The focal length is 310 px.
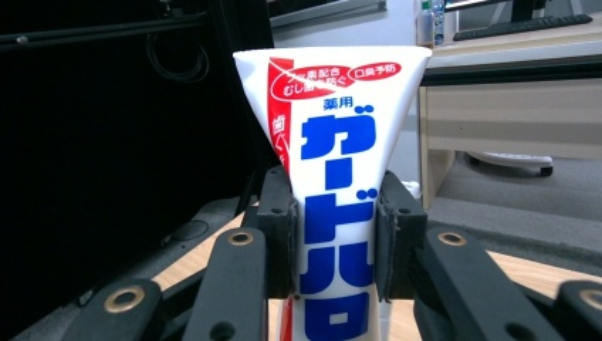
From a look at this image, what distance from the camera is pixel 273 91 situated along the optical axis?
0.09 m

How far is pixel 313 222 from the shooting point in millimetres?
87

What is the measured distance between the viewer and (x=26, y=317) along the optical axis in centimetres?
113.5

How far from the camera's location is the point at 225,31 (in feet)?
4.20

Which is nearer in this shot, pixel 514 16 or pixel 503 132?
pixel 503 132

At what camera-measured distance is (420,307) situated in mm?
71

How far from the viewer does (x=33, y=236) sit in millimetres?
1096

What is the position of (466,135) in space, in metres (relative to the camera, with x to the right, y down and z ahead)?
(0.671, -0.139, 1.243)

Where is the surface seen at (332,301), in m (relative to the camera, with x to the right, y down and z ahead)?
(0.009, 0.037, 0.088)

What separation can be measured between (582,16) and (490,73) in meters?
0.63

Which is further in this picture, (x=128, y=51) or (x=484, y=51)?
(x=128, y=51)

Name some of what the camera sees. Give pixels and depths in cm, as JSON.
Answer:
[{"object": "tube", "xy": [334, 142], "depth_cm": 8.7}]

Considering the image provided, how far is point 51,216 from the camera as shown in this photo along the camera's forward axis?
44.37 inches

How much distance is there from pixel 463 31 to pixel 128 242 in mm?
1717

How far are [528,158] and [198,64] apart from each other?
1.66m

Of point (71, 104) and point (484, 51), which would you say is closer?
point (484, 51)

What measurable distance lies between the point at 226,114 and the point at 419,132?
976mm

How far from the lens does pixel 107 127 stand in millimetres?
1212
